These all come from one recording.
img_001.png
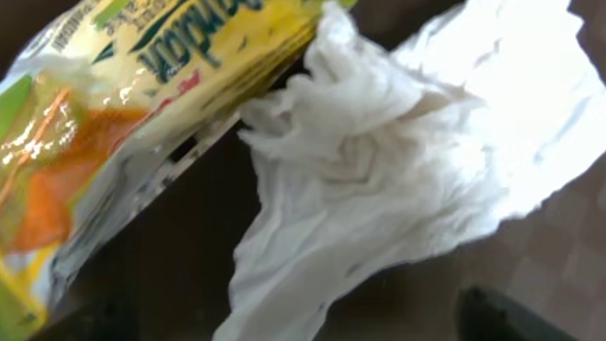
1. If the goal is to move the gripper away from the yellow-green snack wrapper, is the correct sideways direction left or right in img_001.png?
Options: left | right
right
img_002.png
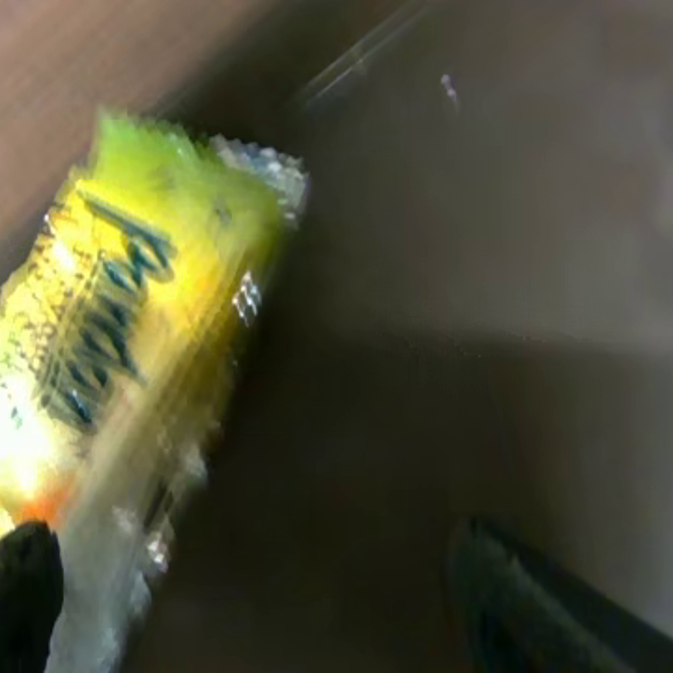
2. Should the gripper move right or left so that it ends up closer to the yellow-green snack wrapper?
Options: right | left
left
